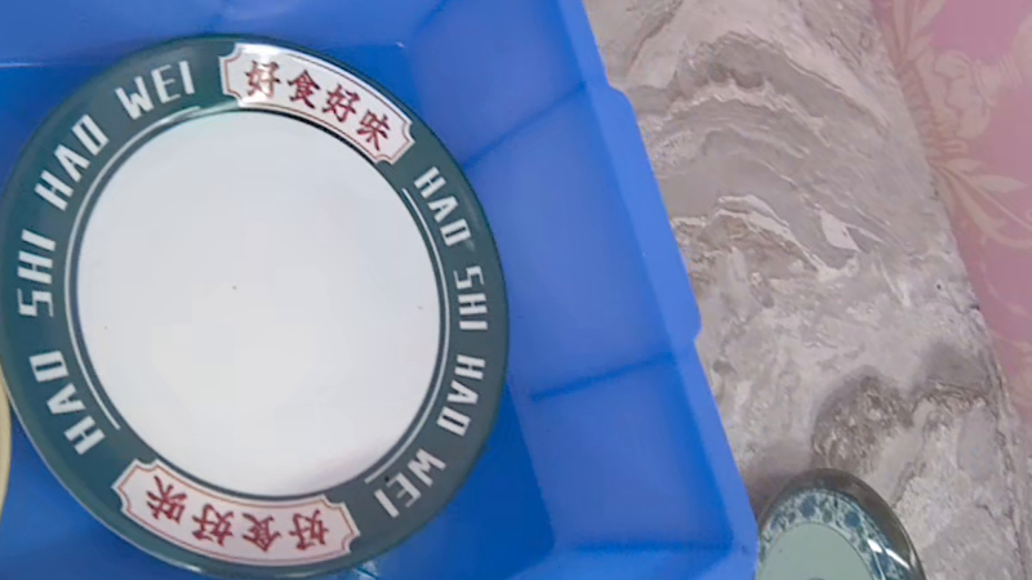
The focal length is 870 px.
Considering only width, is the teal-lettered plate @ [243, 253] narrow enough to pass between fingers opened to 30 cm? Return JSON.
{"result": true}
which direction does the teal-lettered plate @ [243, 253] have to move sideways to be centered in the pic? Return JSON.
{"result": "right"}
